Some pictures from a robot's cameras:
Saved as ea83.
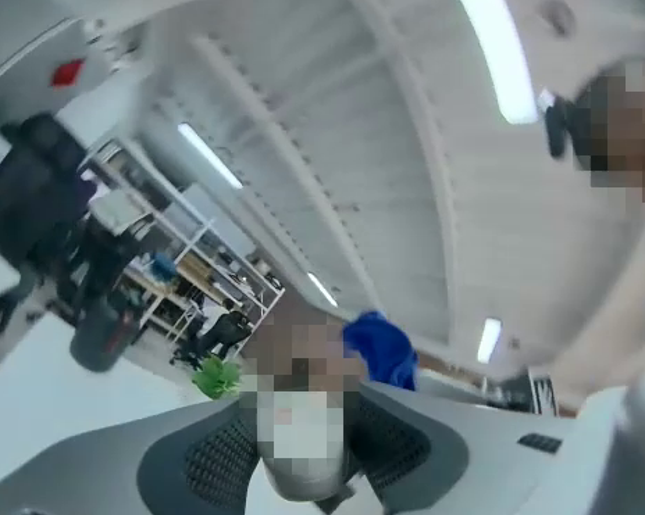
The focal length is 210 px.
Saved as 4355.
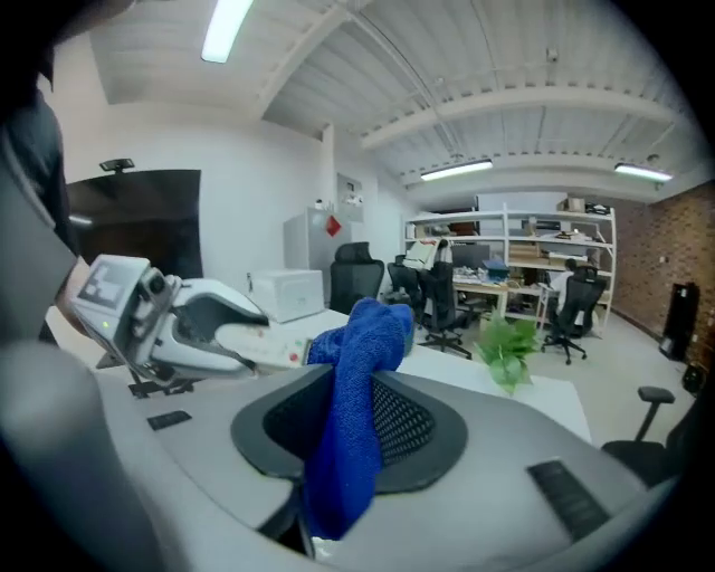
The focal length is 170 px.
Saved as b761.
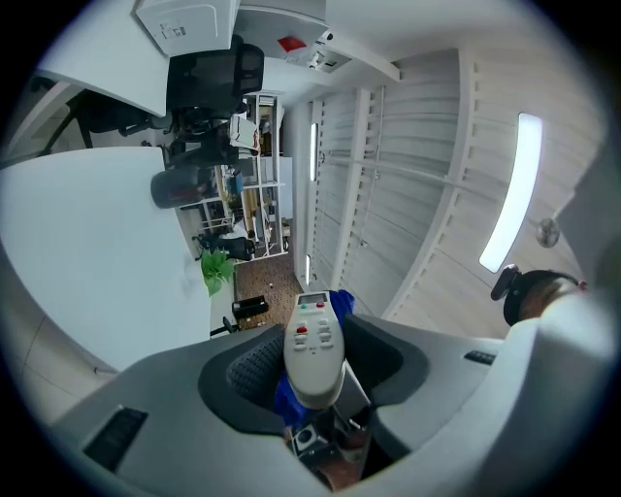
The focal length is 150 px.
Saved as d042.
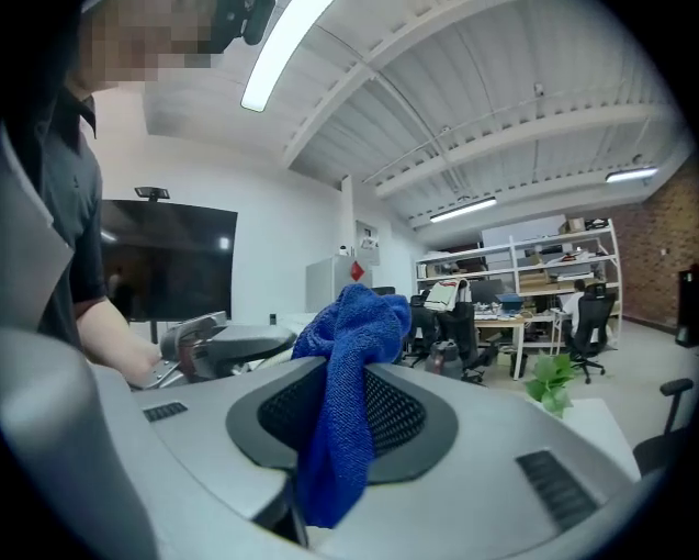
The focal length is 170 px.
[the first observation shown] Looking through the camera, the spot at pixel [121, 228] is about 0.95 m away.
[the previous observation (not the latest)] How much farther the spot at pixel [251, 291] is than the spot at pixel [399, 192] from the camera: 3.30 m.
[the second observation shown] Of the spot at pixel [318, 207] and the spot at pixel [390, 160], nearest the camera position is the spot at pixel [318, 207].
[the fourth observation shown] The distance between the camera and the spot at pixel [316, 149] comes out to 1.75 m.
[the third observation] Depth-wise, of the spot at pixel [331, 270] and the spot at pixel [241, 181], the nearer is the spot at pixel [241, 181].
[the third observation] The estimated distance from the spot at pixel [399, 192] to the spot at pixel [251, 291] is 5.35 m.
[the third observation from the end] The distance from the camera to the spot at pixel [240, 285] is 1.45 m.
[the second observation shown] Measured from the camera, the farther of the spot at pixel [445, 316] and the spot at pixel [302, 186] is the spot at pixel [302, 186].
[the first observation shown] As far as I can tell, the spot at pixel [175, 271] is 2.20 m from the camera.
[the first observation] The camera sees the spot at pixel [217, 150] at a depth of 3.12 m.
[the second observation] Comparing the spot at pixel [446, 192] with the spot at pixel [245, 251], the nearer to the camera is the spot at pixel [245, 251].
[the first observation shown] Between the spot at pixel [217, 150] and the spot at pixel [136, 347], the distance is 3.19 m.
